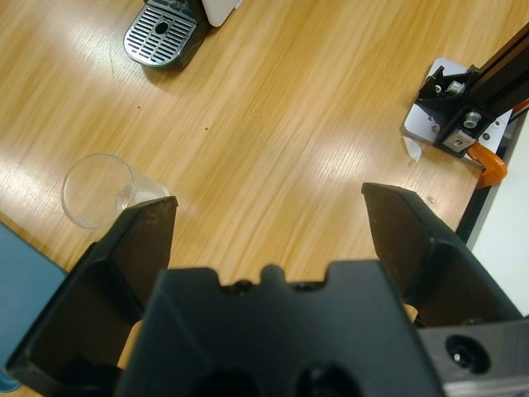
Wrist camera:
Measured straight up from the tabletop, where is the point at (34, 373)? 0.246 m
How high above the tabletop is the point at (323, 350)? 0.252 m
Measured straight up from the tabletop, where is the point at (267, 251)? 0.000 m
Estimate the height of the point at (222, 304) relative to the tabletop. 0.246 m
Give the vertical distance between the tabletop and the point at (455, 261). 0.223 m
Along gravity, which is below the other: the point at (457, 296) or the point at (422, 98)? the point at (422, 98)
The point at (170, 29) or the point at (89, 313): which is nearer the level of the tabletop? the point at (170, 29)
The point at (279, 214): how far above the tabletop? 0.000 m
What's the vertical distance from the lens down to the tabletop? 0.298 m
